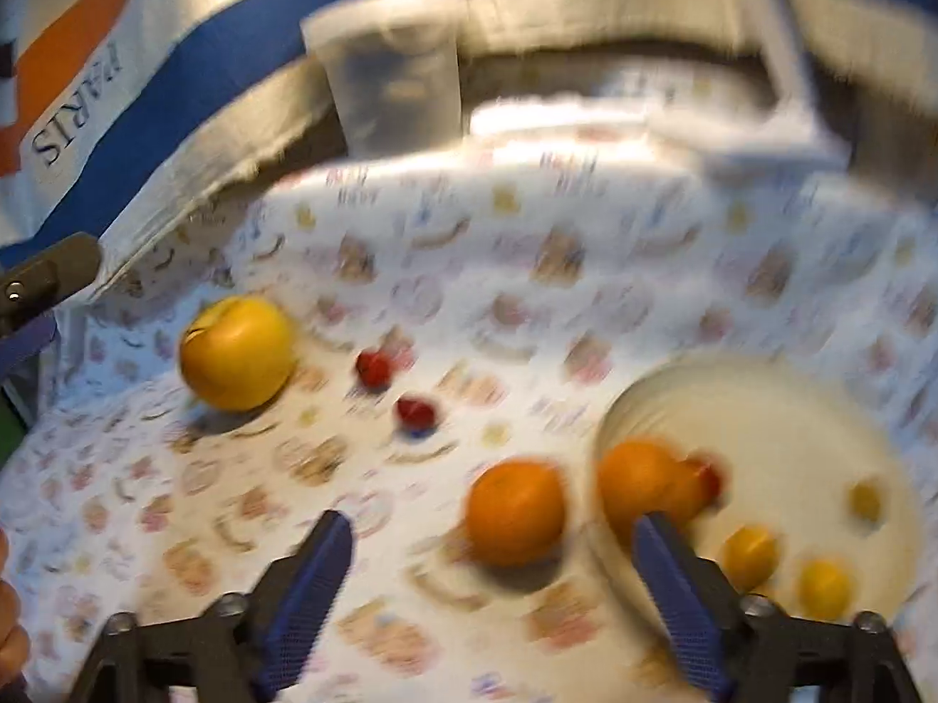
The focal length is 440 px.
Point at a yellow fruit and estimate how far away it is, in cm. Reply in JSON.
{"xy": [235, 353], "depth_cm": 25.2}
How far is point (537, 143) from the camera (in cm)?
22.1
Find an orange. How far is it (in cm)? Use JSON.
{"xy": [516, 504], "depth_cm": 17.7}
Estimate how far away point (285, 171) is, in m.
0.255
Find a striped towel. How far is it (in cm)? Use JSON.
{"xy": [207, 86], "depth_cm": 16.8}
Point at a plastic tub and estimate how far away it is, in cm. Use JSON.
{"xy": [385, 48], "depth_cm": 18.1}
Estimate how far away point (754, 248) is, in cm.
21.2
